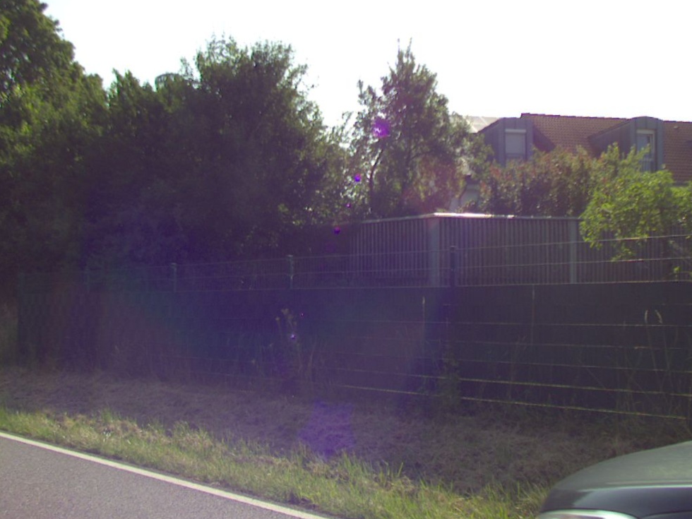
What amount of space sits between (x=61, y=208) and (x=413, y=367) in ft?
45.5

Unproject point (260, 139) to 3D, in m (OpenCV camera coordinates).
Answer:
(-2.28, -3.07, 18.59)

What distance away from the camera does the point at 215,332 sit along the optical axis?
10276 mm

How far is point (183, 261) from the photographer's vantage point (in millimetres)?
17285

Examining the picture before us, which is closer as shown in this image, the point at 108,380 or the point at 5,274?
the point at 108,380

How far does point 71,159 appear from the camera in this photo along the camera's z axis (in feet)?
63.9

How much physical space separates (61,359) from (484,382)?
853 centimetres

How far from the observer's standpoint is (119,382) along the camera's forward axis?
11.0 meters

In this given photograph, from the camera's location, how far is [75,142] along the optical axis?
19640 mm

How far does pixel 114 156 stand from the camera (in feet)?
63.7

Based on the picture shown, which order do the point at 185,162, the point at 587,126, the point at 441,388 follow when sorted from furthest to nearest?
the point at 587,126 → the point at 185,162 → the point at 441,388

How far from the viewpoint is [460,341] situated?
7.84m

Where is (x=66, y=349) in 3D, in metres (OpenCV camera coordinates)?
(-5.21, 1.63, 12.80)

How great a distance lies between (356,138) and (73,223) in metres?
8.28

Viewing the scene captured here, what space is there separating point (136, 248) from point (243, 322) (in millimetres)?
7942

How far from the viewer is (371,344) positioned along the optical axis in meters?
8.48

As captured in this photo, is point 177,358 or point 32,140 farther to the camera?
point 32,140

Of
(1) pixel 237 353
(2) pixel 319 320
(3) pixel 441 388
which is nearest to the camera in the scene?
(3) pixel 441 388

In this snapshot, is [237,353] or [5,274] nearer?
[237,353]

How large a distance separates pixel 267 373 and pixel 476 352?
2990mm

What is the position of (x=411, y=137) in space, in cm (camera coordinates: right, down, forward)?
(182, -332, 2003)

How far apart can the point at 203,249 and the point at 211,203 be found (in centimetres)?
121

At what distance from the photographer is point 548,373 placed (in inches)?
283
